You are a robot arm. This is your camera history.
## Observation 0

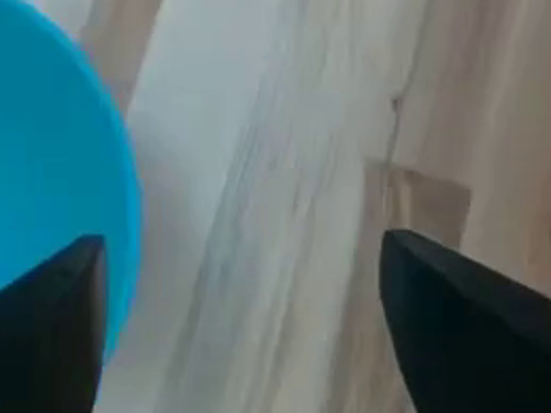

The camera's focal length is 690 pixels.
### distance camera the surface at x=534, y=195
I'd say 268mm.

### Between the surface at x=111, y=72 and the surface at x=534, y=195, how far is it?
163mm

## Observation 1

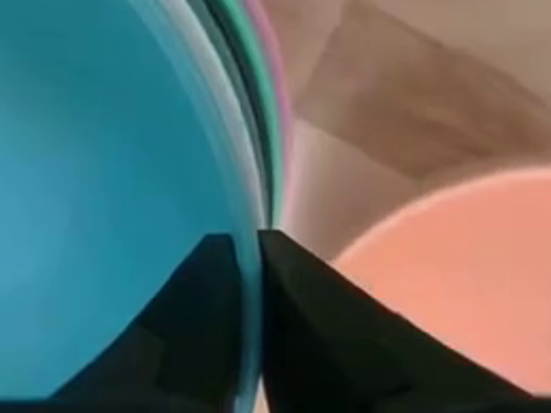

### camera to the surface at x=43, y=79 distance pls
I'd estimate 132mm.

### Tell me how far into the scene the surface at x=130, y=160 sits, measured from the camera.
I'd say 133mm.

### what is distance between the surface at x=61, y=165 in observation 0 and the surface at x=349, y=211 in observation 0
About 106mm.

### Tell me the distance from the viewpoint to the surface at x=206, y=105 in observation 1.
The surface at x=206, y=105 in observation 1 sits about 91mm away.

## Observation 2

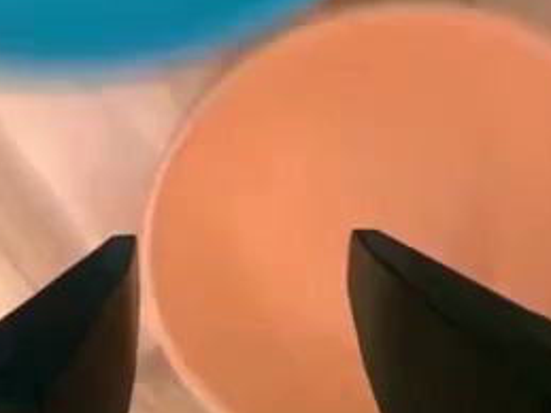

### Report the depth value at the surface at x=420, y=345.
Around 86mm.

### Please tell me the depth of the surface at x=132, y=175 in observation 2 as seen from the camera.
Estimated at 271mm.

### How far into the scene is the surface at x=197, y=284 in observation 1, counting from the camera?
About 86mm.

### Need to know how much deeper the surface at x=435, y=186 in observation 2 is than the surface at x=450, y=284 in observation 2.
Estimated 186mm.

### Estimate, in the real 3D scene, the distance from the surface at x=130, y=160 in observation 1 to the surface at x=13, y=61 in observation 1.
31mm or so.

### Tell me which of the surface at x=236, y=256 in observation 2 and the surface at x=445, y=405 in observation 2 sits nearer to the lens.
the surface at x=445, y=405 in observation 2

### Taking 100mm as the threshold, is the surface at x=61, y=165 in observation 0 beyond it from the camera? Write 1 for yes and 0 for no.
1

